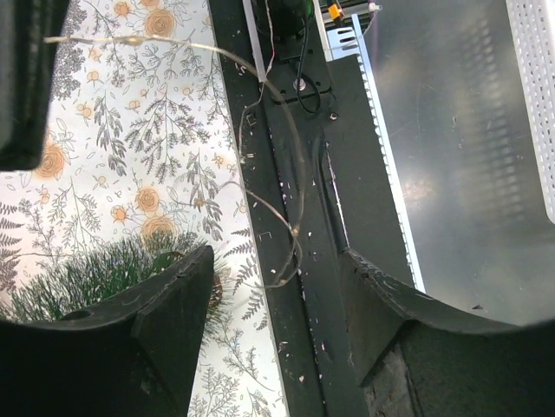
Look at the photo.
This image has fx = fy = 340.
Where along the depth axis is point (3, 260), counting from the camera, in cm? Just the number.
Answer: 41.0
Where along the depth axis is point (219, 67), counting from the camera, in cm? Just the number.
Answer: 40.9
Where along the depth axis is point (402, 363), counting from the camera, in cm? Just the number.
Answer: 7.4
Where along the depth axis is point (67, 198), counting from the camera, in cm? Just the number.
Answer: 41.0
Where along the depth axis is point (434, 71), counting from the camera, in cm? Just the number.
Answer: 38.0
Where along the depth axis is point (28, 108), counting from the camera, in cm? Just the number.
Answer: 6.4
